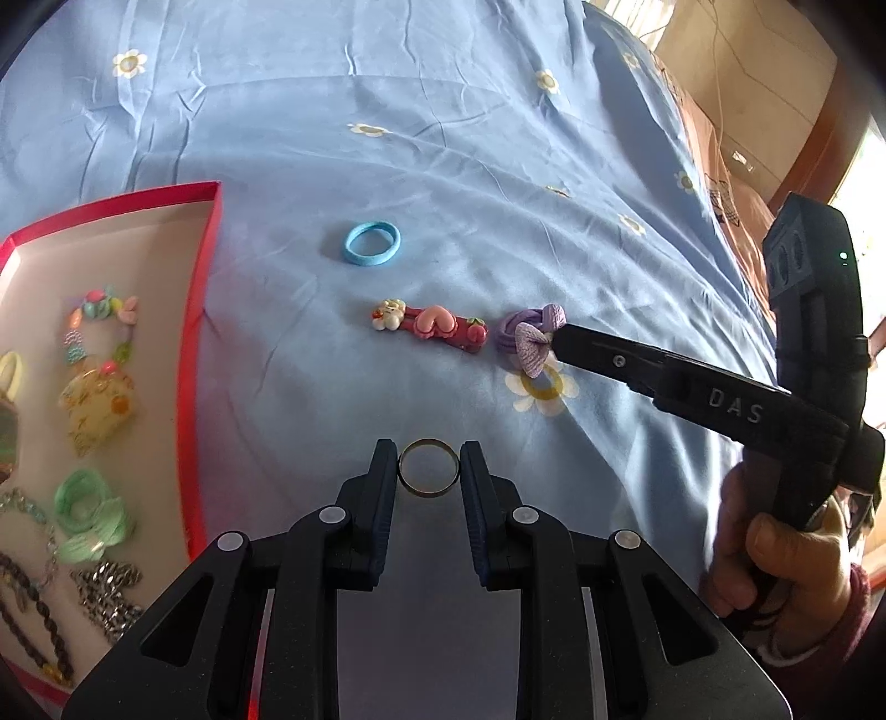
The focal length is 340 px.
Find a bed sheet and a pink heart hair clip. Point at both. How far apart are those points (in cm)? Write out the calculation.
Bed sheet: at (518, 138), depth ≈ 37.7 cm
Pink heart hair clip: at (465, 333), depth ≈ 17.2 cm
Offset in the image plane ≈ 30.7 cm
Depth offset = 37.7 - 17.2 = 20.5 cm
Total distance = √(offset in the image plane² + depth offset²) = √(30.7² + 20.5²) = 36.9 cm
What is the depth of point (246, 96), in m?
0.25
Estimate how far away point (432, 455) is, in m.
0.13
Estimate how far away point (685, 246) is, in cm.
42.4
